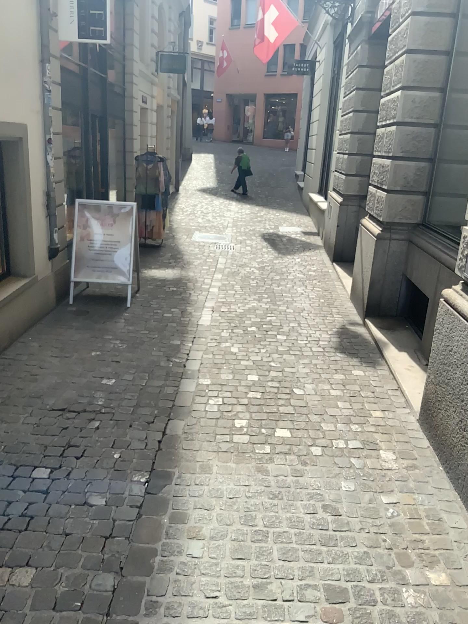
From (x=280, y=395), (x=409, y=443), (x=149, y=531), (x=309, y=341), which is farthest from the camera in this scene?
(x=309, y=341)

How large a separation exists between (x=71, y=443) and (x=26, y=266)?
2.25 m

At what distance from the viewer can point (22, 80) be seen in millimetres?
4441

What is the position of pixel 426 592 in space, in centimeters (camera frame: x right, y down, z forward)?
(77, 114, 206)

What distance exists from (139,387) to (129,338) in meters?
0.97

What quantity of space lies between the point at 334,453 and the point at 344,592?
3.38 feet

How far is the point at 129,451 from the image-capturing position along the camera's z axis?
2.95 m

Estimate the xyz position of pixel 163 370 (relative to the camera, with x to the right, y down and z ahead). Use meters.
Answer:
(-0.54, 0.51, 4.06)

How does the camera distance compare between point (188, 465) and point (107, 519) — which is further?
point (188, 465)

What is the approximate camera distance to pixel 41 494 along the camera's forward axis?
253cm

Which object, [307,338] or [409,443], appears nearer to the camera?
[409,443]

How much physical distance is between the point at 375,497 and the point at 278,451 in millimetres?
617

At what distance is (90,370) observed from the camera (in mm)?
3980

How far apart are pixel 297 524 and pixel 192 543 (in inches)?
19.6

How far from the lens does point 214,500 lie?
2568mm

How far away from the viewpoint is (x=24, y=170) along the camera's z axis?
4.53 metres

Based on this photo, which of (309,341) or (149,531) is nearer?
(149,531)

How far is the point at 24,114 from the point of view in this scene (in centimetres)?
455

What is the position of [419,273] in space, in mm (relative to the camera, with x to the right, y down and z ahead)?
(1718, -297, 4797)

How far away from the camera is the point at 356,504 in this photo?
8.44ft

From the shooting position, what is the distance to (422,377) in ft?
13.2

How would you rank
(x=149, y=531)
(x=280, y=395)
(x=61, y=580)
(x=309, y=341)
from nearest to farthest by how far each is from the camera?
(x=61, y=580)
(x=149, y=531)
(x=280, y=395)
(x=309, y=341)

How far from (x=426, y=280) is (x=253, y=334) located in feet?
5.38
